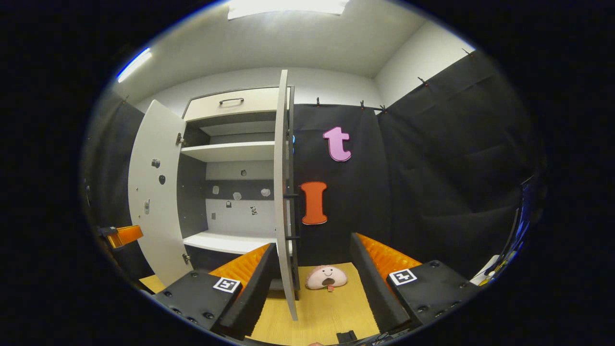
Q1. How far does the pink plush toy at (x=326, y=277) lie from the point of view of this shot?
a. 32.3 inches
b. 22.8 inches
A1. b

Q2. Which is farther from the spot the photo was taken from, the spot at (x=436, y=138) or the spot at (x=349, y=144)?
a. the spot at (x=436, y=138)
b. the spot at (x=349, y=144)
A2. b

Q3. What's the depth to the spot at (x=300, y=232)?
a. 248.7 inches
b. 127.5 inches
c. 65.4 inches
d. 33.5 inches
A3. d

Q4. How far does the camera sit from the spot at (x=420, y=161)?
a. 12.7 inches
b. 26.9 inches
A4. b

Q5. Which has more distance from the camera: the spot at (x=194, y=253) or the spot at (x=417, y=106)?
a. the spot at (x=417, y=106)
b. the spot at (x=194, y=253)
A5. a

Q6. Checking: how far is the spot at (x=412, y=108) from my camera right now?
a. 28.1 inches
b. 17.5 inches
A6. a

